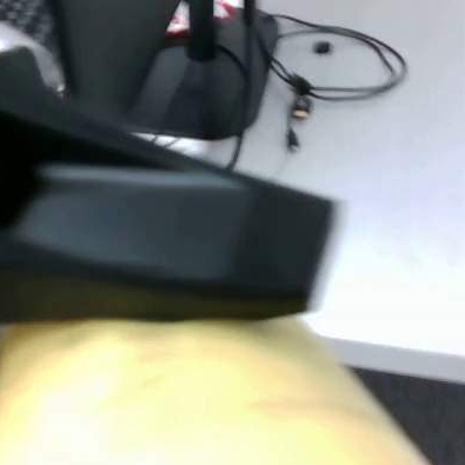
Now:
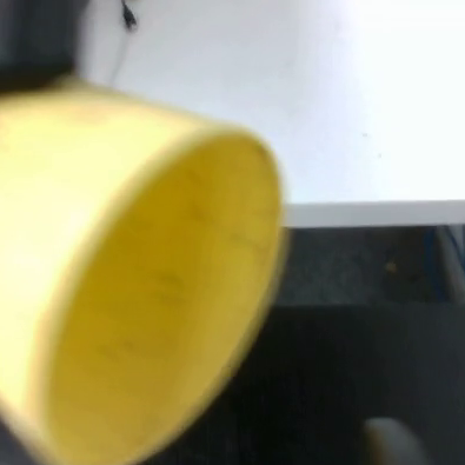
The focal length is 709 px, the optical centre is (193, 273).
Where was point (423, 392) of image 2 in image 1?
out of view
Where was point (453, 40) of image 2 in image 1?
out of view
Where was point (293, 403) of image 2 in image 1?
out of view
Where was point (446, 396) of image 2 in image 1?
out of view
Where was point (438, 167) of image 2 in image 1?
out of view
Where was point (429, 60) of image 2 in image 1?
out of view
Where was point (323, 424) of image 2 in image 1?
out of view
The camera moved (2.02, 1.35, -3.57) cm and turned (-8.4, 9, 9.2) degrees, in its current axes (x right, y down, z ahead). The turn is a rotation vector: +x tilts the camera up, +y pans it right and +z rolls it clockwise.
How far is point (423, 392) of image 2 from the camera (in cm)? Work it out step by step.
In image 1: out of view, so can't triangulate
Depth by eye ≈ 57.2 cm
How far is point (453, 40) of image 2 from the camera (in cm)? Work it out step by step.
In image 1: out of view, so can't triangulate
Depth by eye ≈ 69.1 cm
